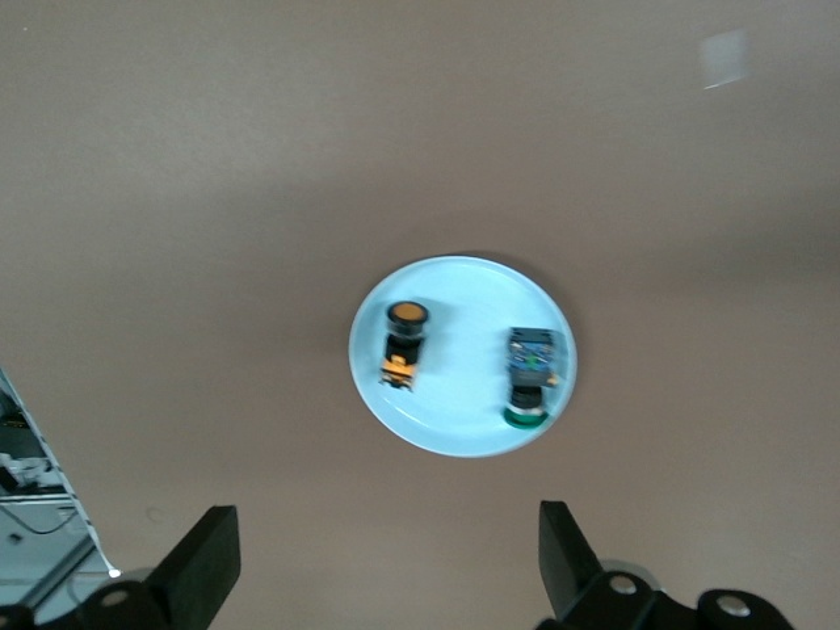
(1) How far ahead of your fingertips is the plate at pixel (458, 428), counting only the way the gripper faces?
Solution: 0.297 m
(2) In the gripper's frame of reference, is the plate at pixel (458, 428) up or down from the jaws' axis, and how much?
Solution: 0.063 m down
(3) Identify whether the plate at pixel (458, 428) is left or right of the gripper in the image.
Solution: right
